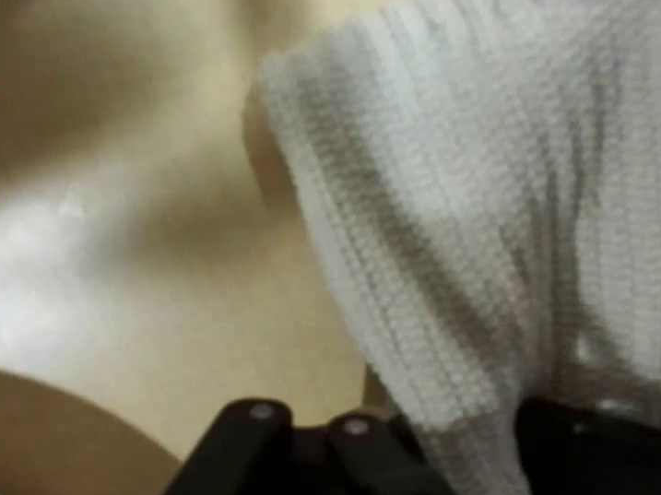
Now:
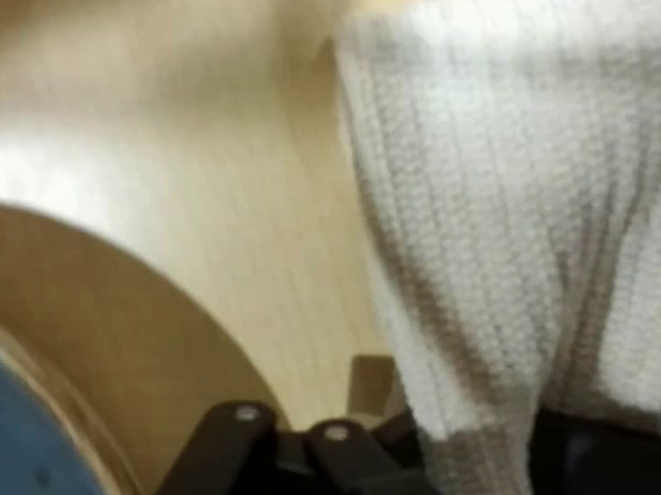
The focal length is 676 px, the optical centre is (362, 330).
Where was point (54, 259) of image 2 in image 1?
[6, 408]
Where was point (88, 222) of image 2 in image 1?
[32, 372]
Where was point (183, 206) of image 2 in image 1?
[117, 350]
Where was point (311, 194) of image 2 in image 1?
[230, 329]
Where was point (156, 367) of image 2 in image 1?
out of view
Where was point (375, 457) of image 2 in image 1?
on the gripper
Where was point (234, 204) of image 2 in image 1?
[162, 344]
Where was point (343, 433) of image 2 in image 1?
on the gripper
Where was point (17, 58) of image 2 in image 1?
out of view
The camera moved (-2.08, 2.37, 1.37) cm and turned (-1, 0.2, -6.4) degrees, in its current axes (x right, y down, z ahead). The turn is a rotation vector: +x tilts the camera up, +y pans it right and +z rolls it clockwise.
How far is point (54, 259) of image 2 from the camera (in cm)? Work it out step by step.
Match in image 1: (6, 408)
Lens distortion: small
Corrected for the turn = (6, 408) rotated by (1, -0.2, 6.4) degrees = (-2, 356)
Parallax in y = 356 − 259 = 97 px
Pixels from centre = 356 − 330 = 26 px
Depth = (focal length × move down − pixels from centre × move ahead) ÷ parallax = (676 × 2.37 − 26 × 1.37) ÷ 97 = (1602.12 − 35.62) ÷ 97 = 1566.5 ÷ 97 = 16.1 cm
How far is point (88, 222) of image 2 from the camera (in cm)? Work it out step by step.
Match in image 1: (32, 372)
Lens distortion: small
Corrected for the turn = (32, 372) rotated by (1, -0.2, 6.4) degrees = (27, 323)
Parallax in y = 323 − 222 = 101 px
Pixels from centre = 323 − 330 = -7 px
Depth = (focal length × move down − pixels from centre × move ahead) ÷ parallax = (676 × 2.37 − (-7) × 1.37) ÷ 101 = (1602.12 − (-9.59)) ÷ 101 = 1611.71 ÷ 101 = 16.0 cm
